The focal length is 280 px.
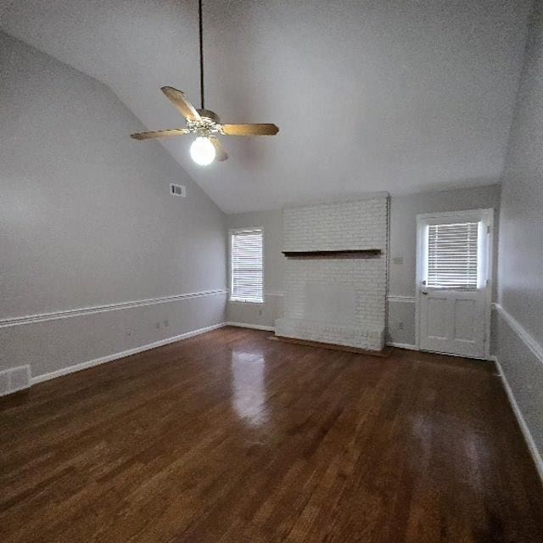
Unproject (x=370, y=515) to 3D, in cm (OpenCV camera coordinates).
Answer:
(55, 135, 155)

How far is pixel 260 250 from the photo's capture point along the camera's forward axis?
236 inches

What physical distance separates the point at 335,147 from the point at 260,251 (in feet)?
8.81

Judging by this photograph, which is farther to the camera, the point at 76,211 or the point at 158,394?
the point at 76,211

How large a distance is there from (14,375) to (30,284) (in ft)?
3.29

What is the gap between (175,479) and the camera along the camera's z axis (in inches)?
71.7

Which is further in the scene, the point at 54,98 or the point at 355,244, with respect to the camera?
the point at 355,244

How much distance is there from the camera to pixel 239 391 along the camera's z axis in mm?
3094

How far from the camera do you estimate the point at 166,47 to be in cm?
303

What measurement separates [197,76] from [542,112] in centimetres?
332

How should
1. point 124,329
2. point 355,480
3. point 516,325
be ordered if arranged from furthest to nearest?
point 124,329
point 516,325
point 355,480

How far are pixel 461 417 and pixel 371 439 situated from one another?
1007 millimetres

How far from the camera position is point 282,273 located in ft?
18.8

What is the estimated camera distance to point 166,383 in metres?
3.33

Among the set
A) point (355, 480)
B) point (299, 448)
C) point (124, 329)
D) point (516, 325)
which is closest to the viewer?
point (355, 480)

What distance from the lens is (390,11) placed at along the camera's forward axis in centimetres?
230

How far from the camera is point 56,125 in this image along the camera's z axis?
3.38 meters

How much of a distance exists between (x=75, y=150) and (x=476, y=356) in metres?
6.19

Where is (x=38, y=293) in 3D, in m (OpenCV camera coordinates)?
(-2.74, 0.26, 3.29)

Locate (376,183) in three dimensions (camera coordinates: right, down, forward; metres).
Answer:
(1.69, -1.42, 4.51)

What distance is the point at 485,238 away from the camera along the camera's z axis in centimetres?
400

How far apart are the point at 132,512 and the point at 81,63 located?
15.3 ft
